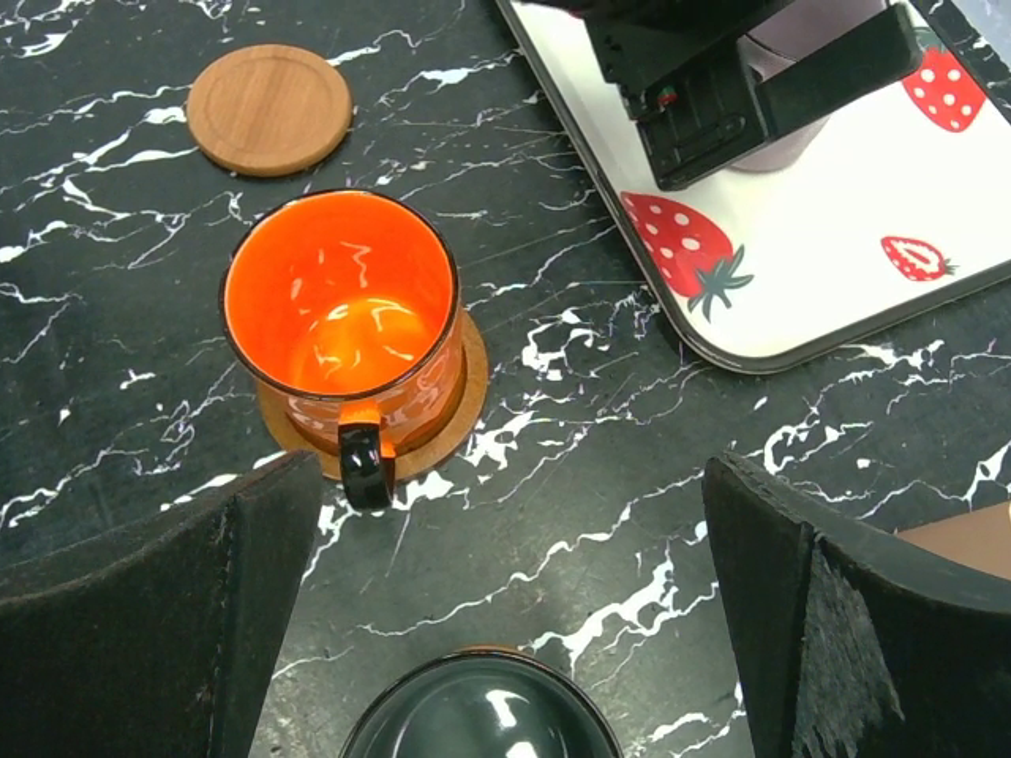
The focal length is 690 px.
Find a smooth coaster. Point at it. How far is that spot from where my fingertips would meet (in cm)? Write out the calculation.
Where the fingertips would meet: pixel (508, 467), depth ≈ 14.9 cm
Smooth coaster: pixel (270, 98), depth ≈ 38.7 cm
Ahead = object depth − fingertip depth = 38.7 − 14.9 = 23.8 cm
Right of the fingertips ≈ -14.8 cm
Down from the fingertips ≈ -18.1 cm
Total distance = √(ahead² + right² + down²) = √(23.8² + (-14.8)² + (-18.1)²) = 33.4 cm
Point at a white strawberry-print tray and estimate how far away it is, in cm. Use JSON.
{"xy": [806, 253], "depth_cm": 38.4}
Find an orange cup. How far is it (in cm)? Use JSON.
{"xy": [340, 280], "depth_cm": 31.0}
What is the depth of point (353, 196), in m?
0.265
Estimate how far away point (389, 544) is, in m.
0.312
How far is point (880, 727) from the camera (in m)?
0.073
